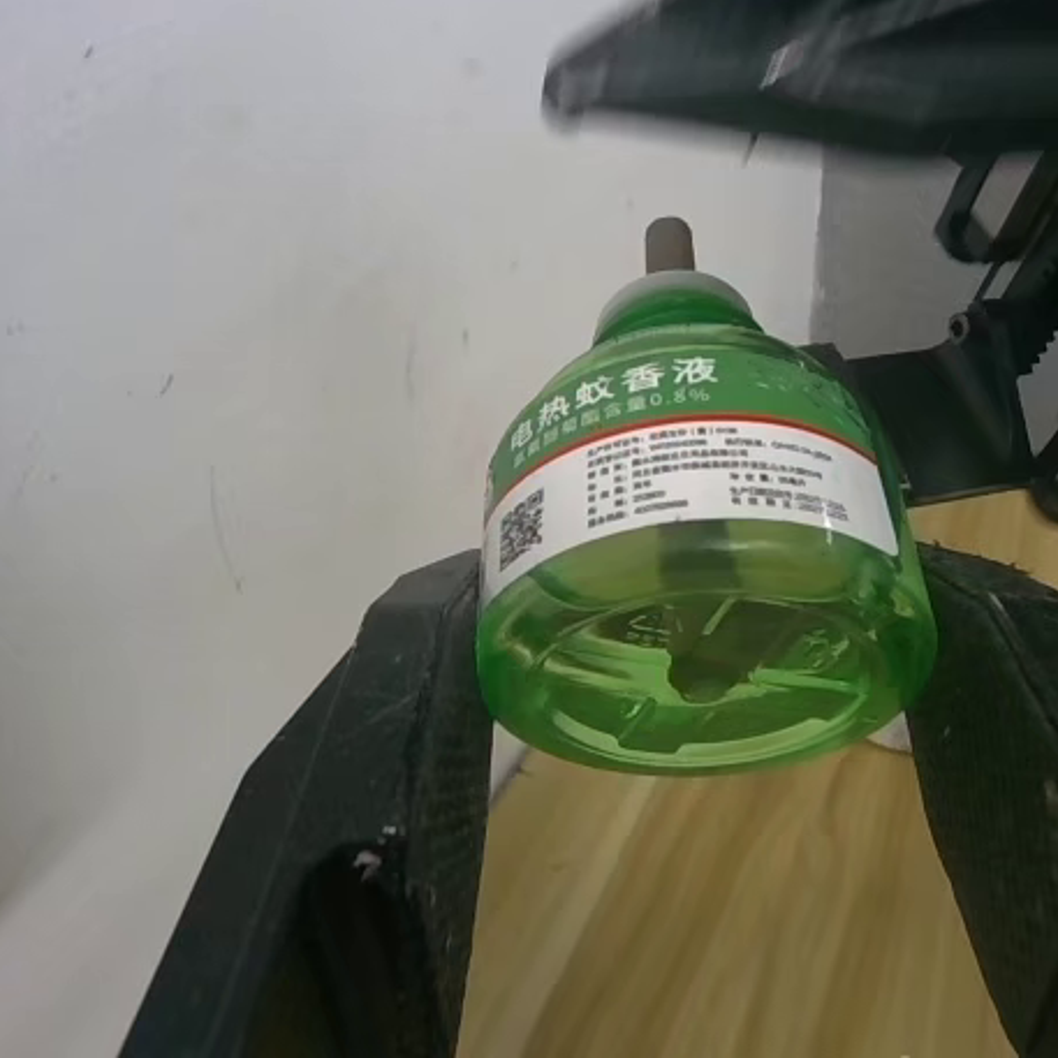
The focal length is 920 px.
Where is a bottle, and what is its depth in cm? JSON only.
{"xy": [688, 559], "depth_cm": 6.7}
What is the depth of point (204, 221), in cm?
17.5
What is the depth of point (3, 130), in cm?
13.9
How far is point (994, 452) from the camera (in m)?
0.130
